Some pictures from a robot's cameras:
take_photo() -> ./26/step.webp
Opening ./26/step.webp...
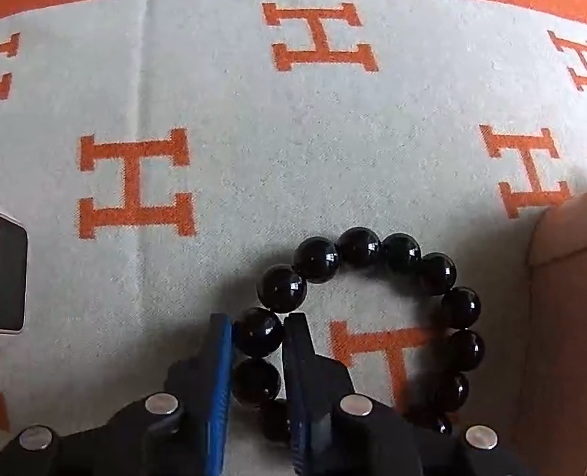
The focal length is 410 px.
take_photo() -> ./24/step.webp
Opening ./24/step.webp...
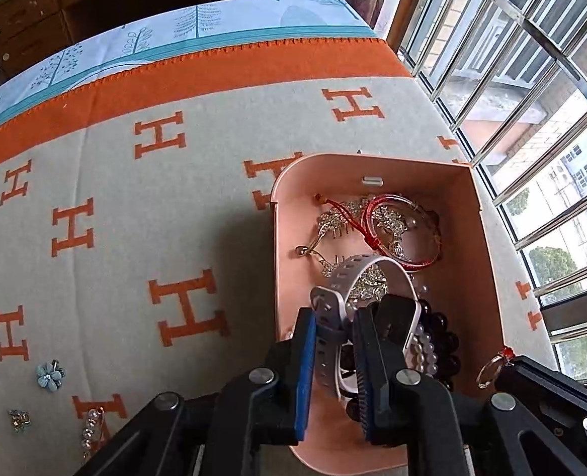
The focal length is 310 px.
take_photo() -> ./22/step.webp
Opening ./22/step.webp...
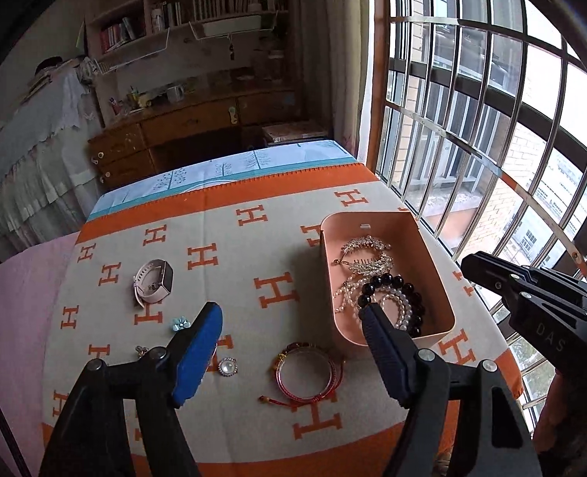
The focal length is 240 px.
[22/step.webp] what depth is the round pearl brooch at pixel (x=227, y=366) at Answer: Somewhere near 0.211m.
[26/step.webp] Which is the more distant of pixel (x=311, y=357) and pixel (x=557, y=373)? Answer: Pixel (x=557, y=373) is further.
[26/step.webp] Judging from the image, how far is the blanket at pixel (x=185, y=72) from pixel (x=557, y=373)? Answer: About 0.192m apart.
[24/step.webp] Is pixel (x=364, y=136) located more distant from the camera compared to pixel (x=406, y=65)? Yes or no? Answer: no
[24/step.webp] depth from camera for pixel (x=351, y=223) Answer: The camera is 0.195m from pixel (x=351, y=223).
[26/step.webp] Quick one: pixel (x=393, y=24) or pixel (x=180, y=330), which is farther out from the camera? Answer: Pixel (x=393, y=24), I'd say.
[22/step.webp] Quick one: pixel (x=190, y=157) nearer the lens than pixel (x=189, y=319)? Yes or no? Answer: no
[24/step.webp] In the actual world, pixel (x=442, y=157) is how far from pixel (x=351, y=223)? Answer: Estimated: 0.124m.
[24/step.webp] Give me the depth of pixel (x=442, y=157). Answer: I'd say 0.245m.
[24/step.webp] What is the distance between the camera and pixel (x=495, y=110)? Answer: 1.159m, roughly.
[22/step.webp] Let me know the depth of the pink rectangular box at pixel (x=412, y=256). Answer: The pink rectangular box at pixel (x=412, y=256) sits about 0.289m away.
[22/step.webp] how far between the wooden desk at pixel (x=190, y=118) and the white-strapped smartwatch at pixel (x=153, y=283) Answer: Just about 0.994m.
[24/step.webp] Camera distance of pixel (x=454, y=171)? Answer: About 0.187m.
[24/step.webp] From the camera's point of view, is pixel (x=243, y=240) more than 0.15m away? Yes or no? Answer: yes
